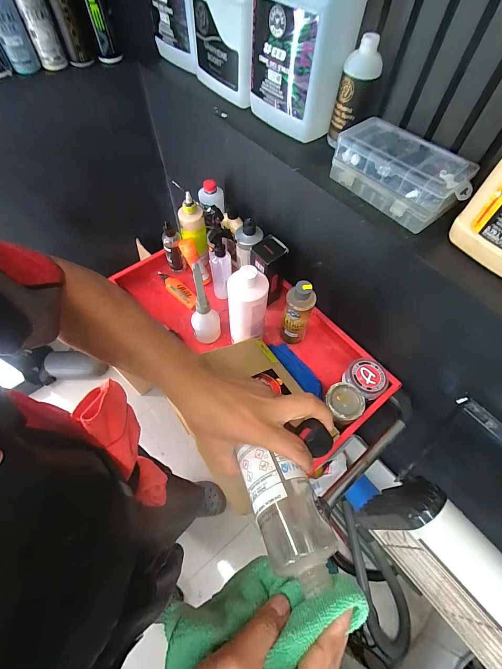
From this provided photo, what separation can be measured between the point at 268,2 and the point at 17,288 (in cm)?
50.9

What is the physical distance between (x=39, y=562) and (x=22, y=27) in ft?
3.135

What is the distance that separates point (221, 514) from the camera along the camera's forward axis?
112.8 centimetres

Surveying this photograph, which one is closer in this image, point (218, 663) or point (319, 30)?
point (218, 663)

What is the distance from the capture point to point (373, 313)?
622 mm

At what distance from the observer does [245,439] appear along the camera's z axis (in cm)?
30.3

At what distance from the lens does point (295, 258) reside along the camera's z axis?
2.328 ft

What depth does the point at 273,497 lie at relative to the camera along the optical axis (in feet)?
0.928

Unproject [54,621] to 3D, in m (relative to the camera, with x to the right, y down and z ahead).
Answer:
(-0.155, 0.227, 0.247)

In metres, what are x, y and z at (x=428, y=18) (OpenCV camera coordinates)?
(0.239, -0.426, 0.420)

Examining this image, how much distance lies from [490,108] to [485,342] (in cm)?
33.0

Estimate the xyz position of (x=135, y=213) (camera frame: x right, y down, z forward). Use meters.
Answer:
(-0.392, -0.412, 1.061)

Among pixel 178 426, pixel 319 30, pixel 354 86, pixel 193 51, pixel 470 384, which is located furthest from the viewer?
pixel 178 426

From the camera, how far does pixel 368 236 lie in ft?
1.737

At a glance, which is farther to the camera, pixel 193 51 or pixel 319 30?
pixel 193 51

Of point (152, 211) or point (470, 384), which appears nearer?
point (470, 384)

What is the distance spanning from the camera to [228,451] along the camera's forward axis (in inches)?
12.78

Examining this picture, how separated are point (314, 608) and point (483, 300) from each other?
469 mm

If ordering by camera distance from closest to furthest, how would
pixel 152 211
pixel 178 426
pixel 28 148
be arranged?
pixel 28 148 → pixel 152 211 → pixel 178 426

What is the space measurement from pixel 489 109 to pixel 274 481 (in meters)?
0.557

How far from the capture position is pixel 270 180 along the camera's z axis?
2.125 ft

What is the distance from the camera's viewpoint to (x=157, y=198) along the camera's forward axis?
103.5 cm

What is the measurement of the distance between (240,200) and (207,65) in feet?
0.867
